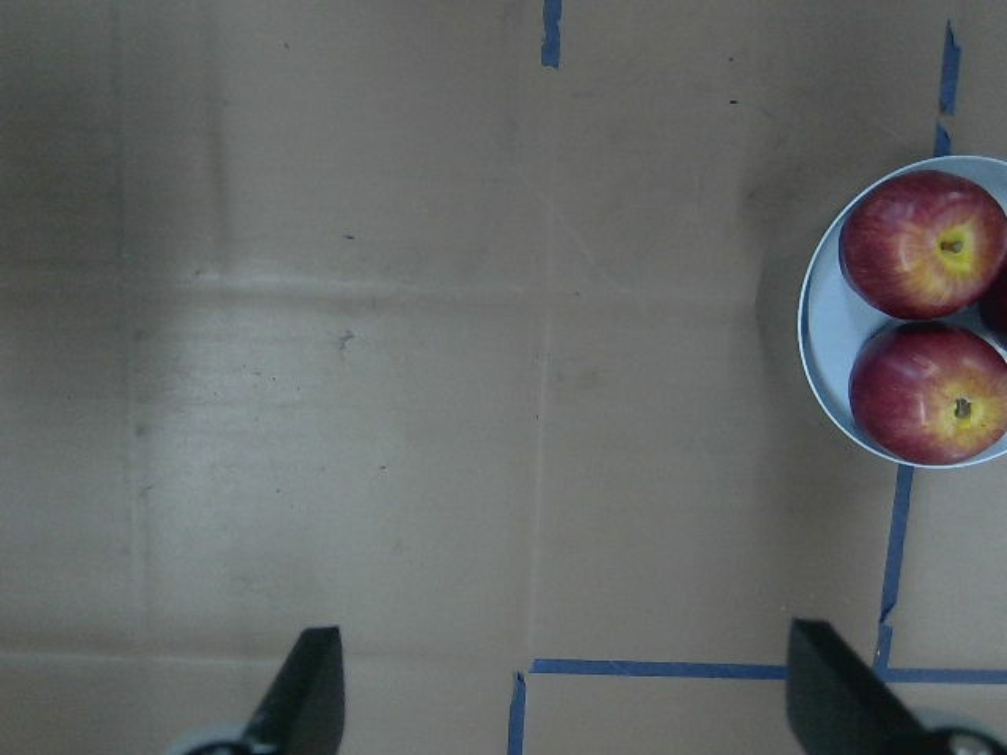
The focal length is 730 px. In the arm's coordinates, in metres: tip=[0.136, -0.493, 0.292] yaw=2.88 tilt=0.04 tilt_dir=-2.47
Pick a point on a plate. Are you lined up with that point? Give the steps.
Plate: pixel (837, 321)
Going straight down, the gripper lands at: (519, 440)
Offset right in the picture ≈ 0.190 m
Offset up in the picture ≈ 0.068 m
Picture right, in the arm's axes = (cos(yaw), sin(yaw)) = (cos(2.88), sin(2.88)) = (-0.966, 0.259)
Picture up, in the arm's axes = (-sin(yaw), cos(yaw)) = (-0.259, -0.966)
Move = offset right × picture right + offset up × picture up = 0.190 × (-0.966, 0.259) + 0.068 × (-0.259, -0.966) = (-0.201, -0.016) m
New position = tip + move = (0.136, -0.493) + (-0.201, -0.016) = (-0.065, -0.509) m
Length of the move = √((-0.201)² + (-0.016)²) = 0.202 m
Lined up (within 0.02 m)? 0.202 ≥ 0.02, so no
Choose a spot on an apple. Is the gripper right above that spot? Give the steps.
Apple: pixel (924, 239)
Going straight down, the gripper lands at: (519, 440)
Offset right in the picture ≈ 0.204 m
Offset up in the picture ≈ 0.109 m
Picture right, in the arm's axes = (cos(yaw), sin(yaw)) = (cos(2.88), sin(2.88)) = (-0.966, 0.259)
Picture up, in the arm's axes = (-sin(yaw), cos(yaw)) = (-0.259, -0.966)
Move = offset right × picture right + offset up × picture up = 0.204 × (-0.966, 0.259) + 0.109 × (-0.259, -0.966) = (-0.225, -0.052) m
New position = tip + move = (0.136, -0.493) + (-0.225, -0.052) = (-0.089, -0.545) m
Length of the move = √((-0.225)² + (-0.052)²) = 0.231 m
Lined up (within 0.02 m)? 0.231 ≥ 0.02, so no
